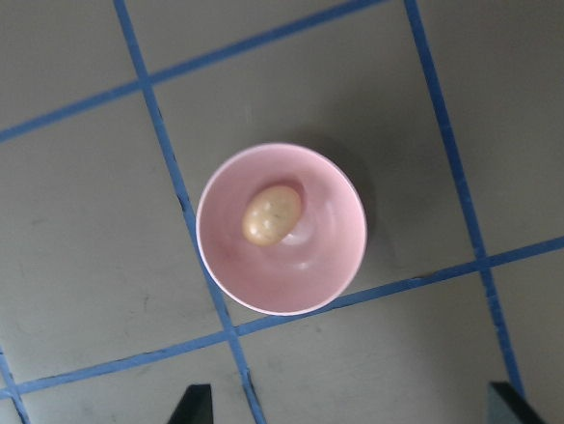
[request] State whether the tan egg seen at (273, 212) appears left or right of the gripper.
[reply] I'd say left.
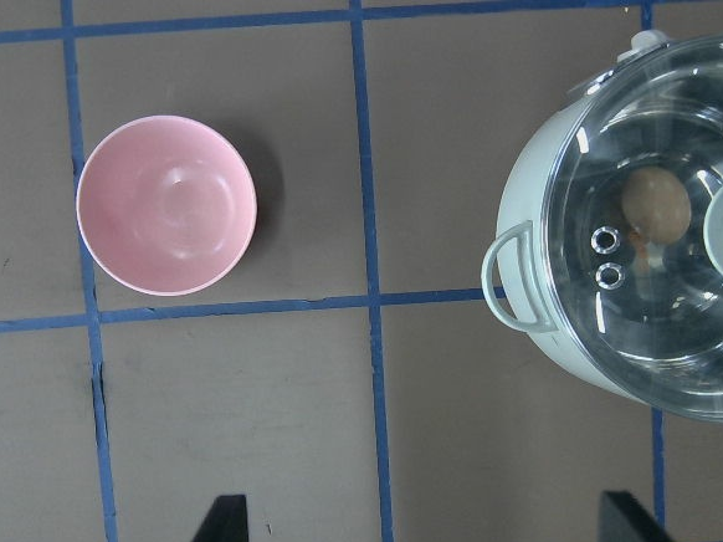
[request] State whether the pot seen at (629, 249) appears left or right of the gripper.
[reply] I'd say right.
